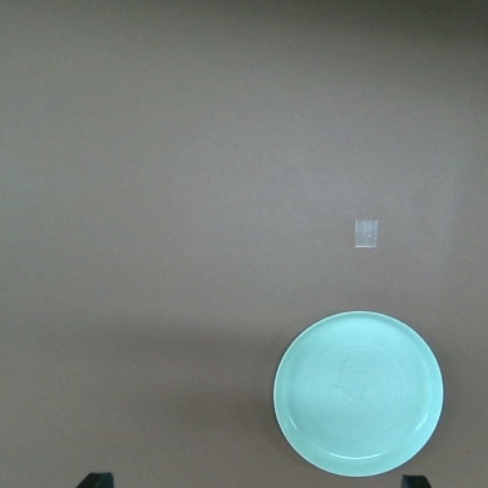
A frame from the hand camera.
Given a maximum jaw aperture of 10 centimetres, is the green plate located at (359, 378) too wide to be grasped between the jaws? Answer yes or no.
Yes
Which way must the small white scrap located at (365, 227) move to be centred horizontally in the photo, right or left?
Left
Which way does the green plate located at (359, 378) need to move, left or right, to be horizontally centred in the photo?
Left
